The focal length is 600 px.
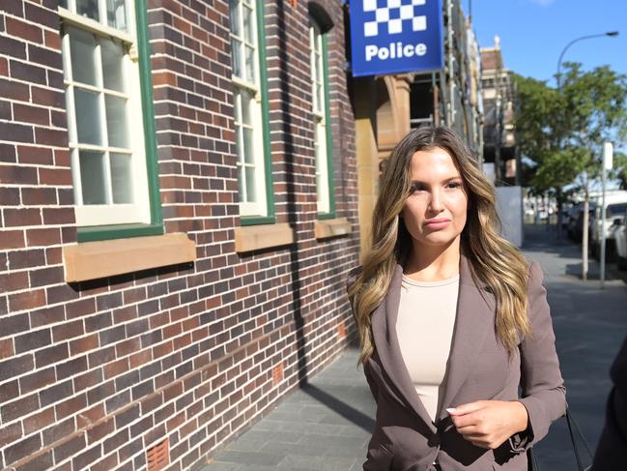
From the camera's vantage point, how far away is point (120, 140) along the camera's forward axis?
3745mm

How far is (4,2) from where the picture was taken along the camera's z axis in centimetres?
271

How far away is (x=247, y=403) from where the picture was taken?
485 centimetres

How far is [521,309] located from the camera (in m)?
1.76

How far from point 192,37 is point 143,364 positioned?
2.26 m

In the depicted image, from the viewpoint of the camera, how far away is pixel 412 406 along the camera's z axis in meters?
1.74

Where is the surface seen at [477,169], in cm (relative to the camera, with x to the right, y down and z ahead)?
(53, -21, 192)

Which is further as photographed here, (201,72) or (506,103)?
(506,103)

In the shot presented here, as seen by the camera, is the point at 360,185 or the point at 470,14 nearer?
the point at 360,185

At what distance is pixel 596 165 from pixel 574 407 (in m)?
12.1

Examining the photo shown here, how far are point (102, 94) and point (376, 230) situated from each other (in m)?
2.24

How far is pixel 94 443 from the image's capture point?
3138 mm

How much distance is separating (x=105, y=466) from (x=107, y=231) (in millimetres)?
1282

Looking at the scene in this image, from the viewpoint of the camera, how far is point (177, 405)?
3880 millimetres

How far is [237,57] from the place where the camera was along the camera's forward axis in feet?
17.3

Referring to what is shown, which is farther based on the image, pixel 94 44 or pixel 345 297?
pixel 345 297

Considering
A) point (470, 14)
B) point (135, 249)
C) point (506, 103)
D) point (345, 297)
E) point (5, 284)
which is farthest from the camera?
point (506, 103)

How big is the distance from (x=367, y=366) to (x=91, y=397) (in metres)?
1.86

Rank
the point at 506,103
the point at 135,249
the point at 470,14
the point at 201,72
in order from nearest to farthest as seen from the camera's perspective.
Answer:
the point at 135,249, the point at 201,72, the point at 470,14, the point at 506,103

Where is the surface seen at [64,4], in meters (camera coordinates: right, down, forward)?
(-1.37, -1.27, 3.29)

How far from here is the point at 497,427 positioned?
64.5 inches

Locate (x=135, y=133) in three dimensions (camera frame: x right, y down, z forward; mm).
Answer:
(-1135, -648, 3821)

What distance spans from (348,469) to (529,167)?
33.3 m
